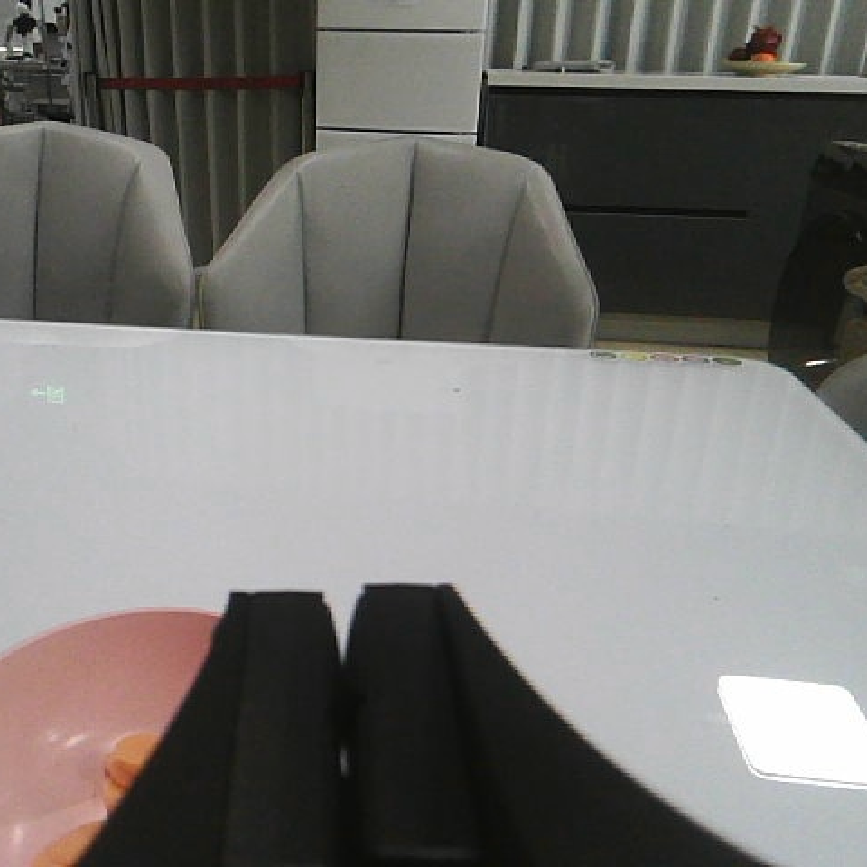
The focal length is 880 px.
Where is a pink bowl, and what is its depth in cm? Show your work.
Position in the image: (8, 763)
Endpoints: (18, 647), (102, 777)
Size in pixels = sqrt((102 - 18)**2 + (777 - 647)**2) = 155 px
Actual size ~ 6.5 cm
Depth = focal length * actual size / size in pixels = 880 * 6.5 / 155 = 36.9 cm
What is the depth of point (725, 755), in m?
0.385
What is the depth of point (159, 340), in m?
0.905
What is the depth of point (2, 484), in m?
0.612
